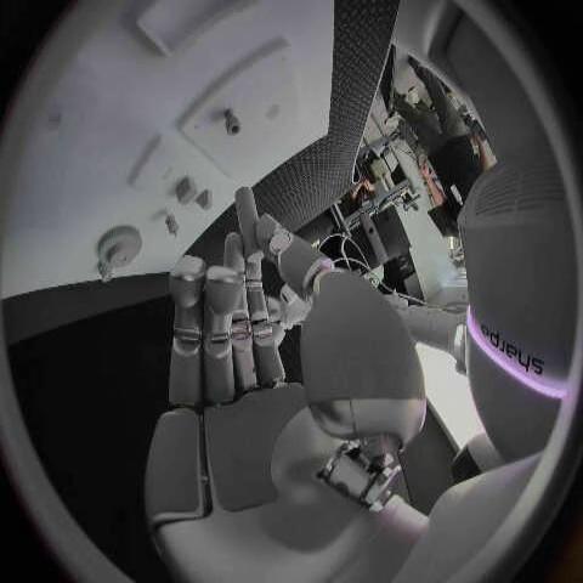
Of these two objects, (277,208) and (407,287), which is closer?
(277,208)

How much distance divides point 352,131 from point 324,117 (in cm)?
10.8

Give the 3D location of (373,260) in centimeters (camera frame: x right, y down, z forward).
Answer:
(67.3, -18.9, 116.1)

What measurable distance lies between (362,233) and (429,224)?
222.6 cm

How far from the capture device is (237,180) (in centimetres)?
21.1

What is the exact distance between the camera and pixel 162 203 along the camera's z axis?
15.3cm

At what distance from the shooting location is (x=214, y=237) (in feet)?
1.060

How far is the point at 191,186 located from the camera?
0.480 ft

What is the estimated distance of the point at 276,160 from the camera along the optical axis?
0.223m

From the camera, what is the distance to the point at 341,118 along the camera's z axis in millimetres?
200

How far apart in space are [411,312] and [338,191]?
39.0cm

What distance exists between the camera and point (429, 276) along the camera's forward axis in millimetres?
2397

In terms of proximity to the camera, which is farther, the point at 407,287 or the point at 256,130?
the point at 407,287

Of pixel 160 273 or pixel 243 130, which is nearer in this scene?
pixel 243 130

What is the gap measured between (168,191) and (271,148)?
0.140 m

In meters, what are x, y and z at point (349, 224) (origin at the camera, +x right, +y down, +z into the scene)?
(0.466, -0.402, 1.137)

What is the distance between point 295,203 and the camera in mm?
421

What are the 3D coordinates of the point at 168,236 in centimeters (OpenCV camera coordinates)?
(-18.8, -6.9, 21.1)

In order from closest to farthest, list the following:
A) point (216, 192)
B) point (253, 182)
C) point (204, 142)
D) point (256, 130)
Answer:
point (204, 142), point (256, 130), point (216, 192), point (253, 182)

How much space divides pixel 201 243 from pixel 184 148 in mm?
207

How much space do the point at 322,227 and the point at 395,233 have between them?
2.176 feet

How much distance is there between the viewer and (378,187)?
1.424 metres

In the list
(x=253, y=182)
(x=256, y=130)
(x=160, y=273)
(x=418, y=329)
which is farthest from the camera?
(x=418, y=329)
